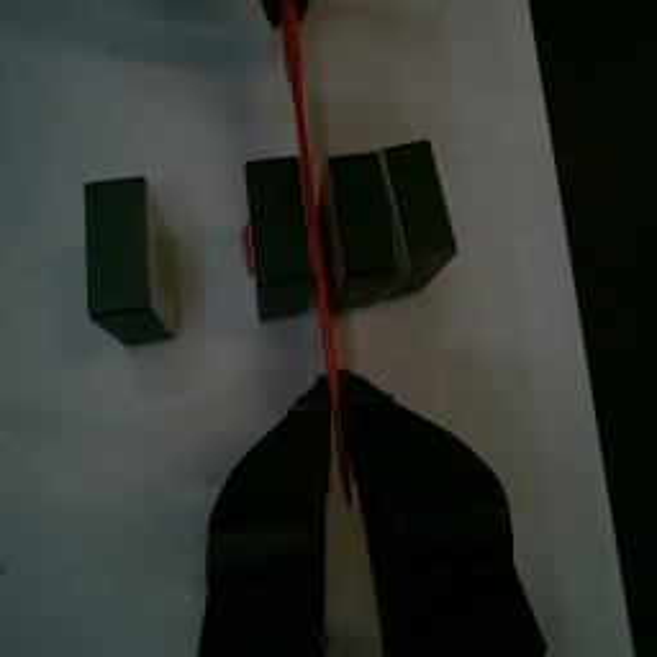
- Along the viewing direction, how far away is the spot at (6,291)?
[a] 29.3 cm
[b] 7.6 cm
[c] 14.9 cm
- c
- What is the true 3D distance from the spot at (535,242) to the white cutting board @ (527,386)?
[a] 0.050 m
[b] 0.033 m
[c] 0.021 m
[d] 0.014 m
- a
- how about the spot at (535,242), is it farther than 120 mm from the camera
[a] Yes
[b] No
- a
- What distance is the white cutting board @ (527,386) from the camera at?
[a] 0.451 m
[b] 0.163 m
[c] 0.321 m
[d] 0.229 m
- b
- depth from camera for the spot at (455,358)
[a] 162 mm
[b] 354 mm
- a
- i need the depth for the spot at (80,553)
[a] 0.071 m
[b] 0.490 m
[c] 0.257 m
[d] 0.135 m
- d
